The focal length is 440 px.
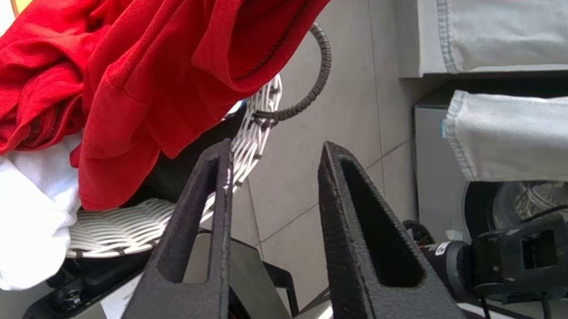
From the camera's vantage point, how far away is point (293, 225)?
120.3 centimetres

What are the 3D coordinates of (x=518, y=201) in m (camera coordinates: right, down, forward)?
(0.717, 0.129, 1.430)

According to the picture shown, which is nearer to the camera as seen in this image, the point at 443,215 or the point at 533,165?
the point at 533,165

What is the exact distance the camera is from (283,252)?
1.19 m

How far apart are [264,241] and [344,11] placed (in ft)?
2.22

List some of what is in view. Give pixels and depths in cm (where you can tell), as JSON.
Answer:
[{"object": "washing machine", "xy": [545, 202]}, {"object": "basket", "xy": [128, 227], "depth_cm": 47.6}]

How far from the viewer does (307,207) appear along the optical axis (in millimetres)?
1237

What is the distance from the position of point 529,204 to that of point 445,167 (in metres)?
0.28

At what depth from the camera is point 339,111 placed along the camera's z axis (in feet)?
4.28

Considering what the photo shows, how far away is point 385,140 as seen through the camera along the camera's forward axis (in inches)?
59.26

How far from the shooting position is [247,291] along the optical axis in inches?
27.50

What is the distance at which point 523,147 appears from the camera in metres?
0.69

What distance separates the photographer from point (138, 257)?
56.7cm

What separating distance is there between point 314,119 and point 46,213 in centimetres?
92.7

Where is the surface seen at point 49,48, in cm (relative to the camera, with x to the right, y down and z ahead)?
(-17.5, -8.3, 31.1)

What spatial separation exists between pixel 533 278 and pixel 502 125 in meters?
0.24

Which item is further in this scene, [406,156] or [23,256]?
[406,156]
